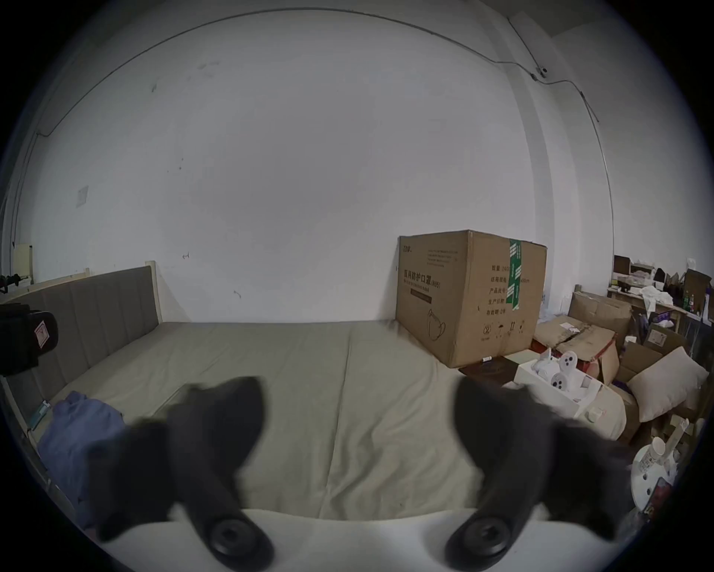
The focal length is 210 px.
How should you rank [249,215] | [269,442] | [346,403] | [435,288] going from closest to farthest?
[269,442], [346,403], [435,288], [249,215]

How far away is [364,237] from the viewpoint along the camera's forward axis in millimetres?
1135

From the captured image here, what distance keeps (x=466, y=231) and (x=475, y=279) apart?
16.0 centimetres

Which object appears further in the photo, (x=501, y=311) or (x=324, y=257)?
(x=324, y=257)

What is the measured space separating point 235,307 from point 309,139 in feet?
3.333

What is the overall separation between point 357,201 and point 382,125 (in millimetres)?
520

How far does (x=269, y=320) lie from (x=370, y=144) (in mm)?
1149

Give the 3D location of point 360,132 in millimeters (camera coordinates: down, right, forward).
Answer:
(-883, 24, 1008)

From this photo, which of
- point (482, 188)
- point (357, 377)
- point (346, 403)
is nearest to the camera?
point (346, 403)

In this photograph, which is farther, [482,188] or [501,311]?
[482,188]

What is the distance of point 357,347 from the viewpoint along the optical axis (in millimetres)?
855

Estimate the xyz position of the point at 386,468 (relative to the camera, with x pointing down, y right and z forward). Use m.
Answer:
(0.349, 0.056, 0.305)

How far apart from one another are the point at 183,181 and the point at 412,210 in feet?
4.525

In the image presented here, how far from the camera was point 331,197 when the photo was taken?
105.8 cm

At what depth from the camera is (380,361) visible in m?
0.739

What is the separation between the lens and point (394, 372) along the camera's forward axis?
663 millimetres

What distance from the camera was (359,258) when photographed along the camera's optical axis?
115.2 centimetres

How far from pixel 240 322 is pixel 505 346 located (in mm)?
1333

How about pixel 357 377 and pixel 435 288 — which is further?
pixel 435 288

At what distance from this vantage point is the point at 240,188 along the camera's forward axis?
0.946m

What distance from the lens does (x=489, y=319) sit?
67.9cm

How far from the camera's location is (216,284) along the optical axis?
1.009 m

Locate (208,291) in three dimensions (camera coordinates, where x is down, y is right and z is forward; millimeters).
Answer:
(26, -836, 1003)
